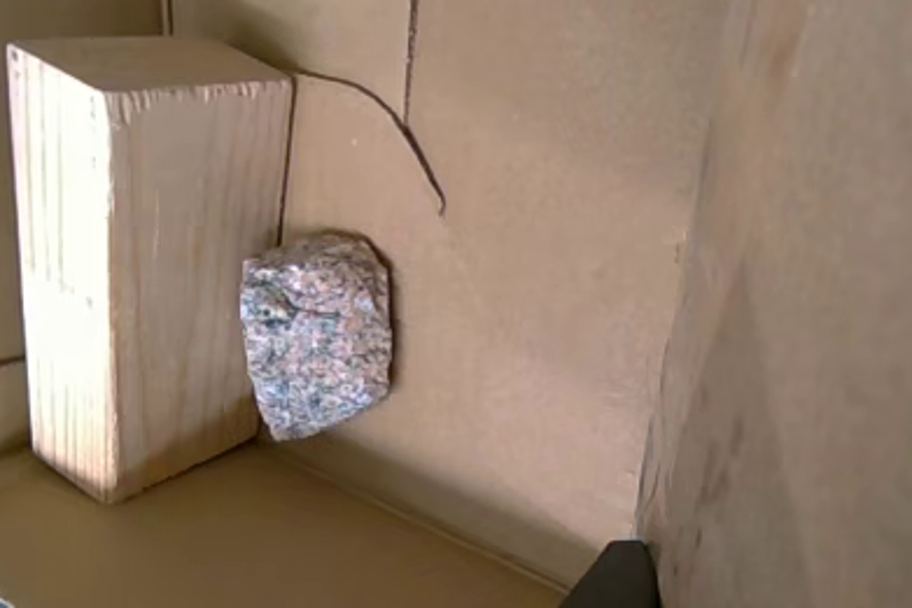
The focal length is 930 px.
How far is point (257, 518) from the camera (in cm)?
28.2
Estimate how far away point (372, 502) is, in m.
0.299
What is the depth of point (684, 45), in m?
0.195
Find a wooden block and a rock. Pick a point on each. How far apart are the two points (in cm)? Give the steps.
Wooden block: at (152, 138), depth ≈ 21.0 cm
Rock: at (313, 301), depth ≈ 24.6 cm
Gap in the image plane ≈ 4.3 cm
Depth gap = 24.6 − 21.0 = 3.6 cm
Total distance = √(gap in the image plane² + depth gap²) = √(4.3² + 3.6²) = 5.6 cm
